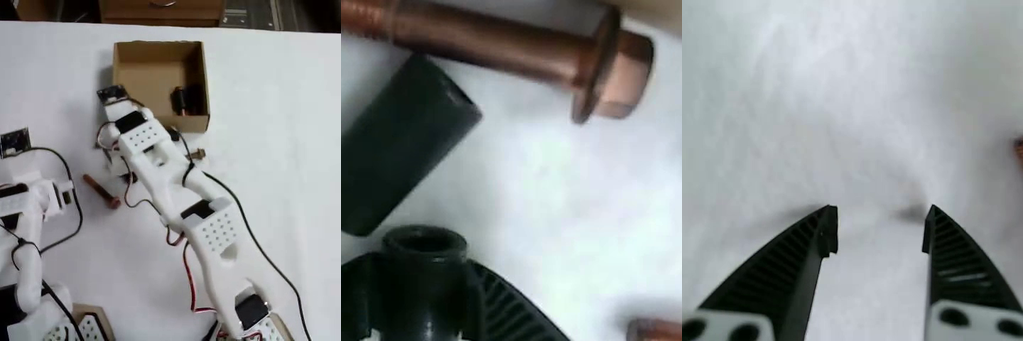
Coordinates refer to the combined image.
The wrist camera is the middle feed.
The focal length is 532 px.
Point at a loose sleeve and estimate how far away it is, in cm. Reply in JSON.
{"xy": [394, 146], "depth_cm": 9.9}
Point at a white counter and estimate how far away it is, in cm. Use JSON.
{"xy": [549, 212], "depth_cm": 11.0}
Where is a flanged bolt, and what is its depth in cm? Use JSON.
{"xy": [441, 24], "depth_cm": 9.3}
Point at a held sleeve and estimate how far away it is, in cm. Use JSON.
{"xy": [418, 329], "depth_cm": 11.5}
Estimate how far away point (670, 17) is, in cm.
9.2
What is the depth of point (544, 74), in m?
0.10
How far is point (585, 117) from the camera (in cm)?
9.6
